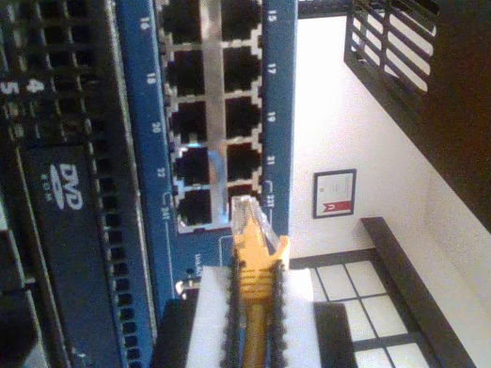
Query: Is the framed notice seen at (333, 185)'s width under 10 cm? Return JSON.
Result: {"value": false}
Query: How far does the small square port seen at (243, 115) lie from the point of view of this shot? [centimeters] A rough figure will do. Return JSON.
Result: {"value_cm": 16}
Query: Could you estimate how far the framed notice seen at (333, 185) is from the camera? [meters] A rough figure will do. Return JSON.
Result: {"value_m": 3.48}
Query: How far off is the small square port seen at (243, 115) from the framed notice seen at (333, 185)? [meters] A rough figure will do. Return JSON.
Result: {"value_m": 3.36}
